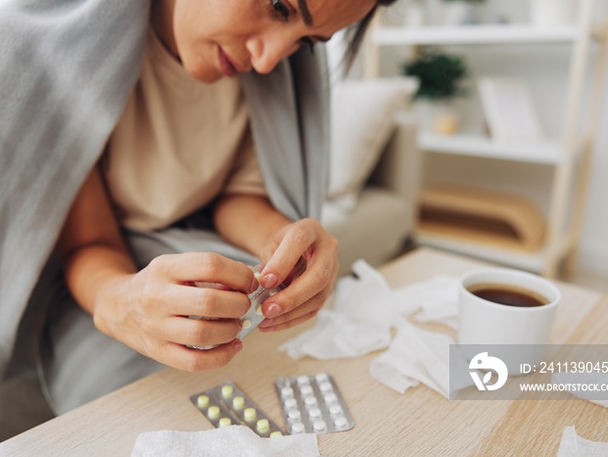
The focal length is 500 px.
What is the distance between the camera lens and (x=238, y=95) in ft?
2.43

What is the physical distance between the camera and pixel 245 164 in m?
0.80

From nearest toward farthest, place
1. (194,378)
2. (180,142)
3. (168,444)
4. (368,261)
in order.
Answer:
(168,444) → (194,378) → (180,142) → (368,261)

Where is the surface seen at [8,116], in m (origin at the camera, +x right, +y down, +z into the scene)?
(-0.32, -0.12, 0.54)

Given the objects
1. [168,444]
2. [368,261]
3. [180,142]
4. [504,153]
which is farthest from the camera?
[504,153]

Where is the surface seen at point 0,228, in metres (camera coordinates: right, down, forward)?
(-0.34, 0.00, 0.56)

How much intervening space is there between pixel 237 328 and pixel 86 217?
34 centimetres

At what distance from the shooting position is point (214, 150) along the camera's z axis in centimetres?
73

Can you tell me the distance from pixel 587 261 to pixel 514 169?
1.48ft

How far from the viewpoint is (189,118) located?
0.71 metres

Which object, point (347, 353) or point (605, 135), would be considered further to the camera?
point (605, 135)

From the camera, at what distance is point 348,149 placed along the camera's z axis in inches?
57.2

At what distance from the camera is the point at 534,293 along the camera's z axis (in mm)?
525

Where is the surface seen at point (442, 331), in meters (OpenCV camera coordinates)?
(0.16, 0.12, 0.59)

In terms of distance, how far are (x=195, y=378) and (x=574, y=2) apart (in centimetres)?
172

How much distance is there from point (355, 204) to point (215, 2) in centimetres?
101

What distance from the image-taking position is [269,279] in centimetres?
43

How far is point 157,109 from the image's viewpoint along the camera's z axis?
2.21 feet

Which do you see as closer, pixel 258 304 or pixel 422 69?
pixel 258 304

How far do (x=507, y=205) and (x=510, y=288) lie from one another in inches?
56.7

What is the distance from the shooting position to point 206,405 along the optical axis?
44 cm

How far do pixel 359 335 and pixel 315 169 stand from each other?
29cm

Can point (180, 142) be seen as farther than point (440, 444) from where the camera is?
Yes
